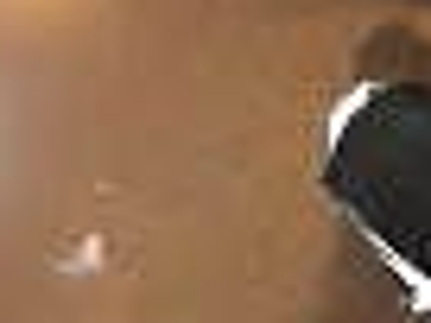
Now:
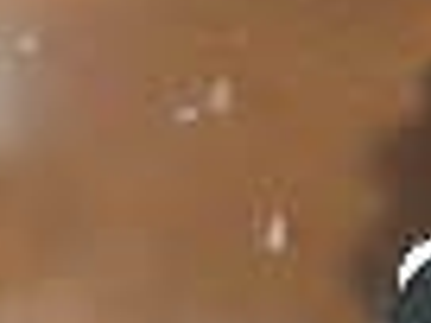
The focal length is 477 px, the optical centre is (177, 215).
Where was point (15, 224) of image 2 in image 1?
out of view
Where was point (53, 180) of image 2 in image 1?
out of view
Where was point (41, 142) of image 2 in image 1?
out of view
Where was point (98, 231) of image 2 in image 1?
out of view
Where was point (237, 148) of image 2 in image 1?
[124, 302]
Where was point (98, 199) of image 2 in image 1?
out of view
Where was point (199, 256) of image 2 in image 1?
out of view
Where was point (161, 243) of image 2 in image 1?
out of view
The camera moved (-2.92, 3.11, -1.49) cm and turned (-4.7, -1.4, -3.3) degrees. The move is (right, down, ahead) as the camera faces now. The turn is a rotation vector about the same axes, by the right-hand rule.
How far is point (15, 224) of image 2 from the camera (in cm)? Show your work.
Same point in image 1: out of view, so can't triangulate
Depth ≈ 22.8 cm
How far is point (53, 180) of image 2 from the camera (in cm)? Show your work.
Same point in image 1: out of view, so can't triangulate
Depth ≈ 19.7 cm
